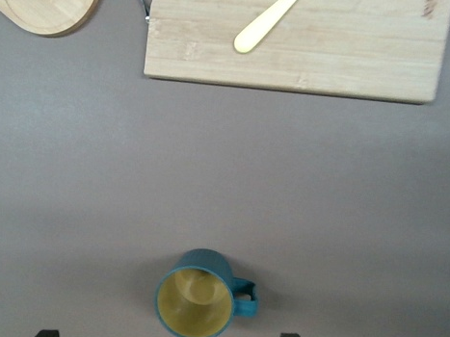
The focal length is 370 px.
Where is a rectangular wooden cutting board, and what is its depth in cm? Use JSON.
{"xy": [360, 37], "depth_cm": 41.0}
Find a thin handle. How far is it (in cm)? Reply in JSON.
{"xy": [258, 29], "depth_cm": 41.6}
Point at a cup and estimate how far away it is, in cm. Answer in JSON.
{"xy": [200, 295], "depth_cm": 46.8}
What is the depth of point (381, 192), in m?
0.44
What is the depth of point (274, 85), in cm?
42.9
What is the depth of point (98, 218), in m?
0.49
